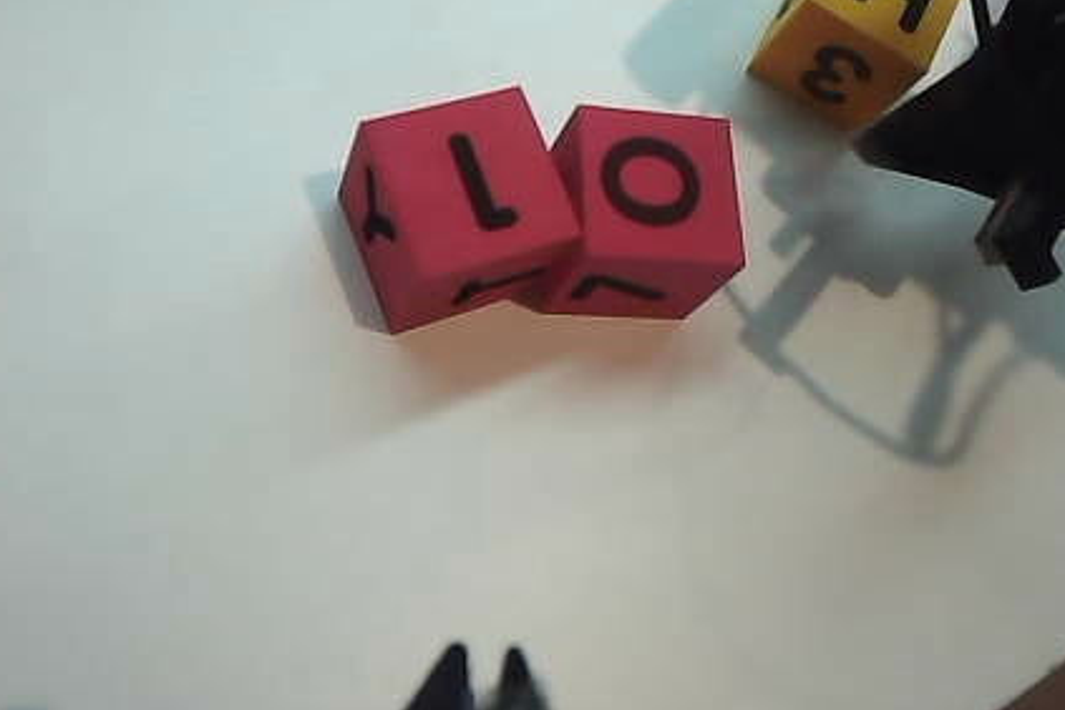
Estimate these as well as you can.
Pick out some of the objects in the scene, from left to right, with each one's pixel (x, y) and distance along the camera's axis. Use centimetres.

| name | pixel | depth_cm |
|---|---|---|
| red letter cube | [451, 207] | 31.6 |
| red letter cube | [655, 200] | 33.7 |

